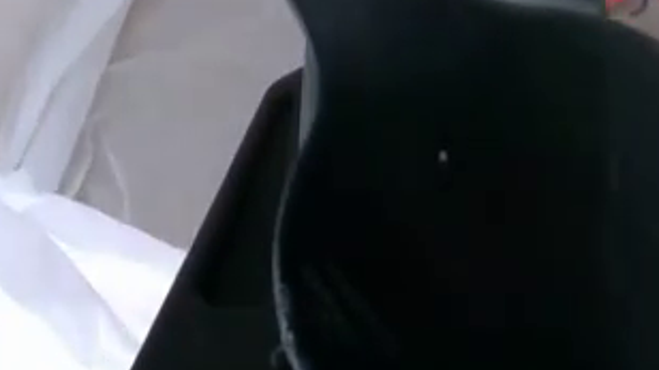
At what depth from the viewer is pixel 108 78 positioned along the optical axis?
222 millimetres

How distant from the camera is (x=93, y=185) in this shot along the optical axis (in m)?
0.224

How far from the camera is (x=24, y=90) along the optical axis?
22.0 cm

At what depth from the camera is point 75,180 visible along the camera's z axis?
0.733 feet

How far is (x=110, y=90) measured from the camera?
222 millimetres

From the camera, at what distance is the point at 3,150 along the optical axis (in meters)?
0.218

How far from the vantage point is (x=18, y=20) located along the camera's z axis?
218 millimetres

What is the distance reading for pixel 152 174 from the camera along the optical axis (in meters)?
0.221

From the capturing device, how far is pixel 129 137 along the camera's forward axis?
222 mm
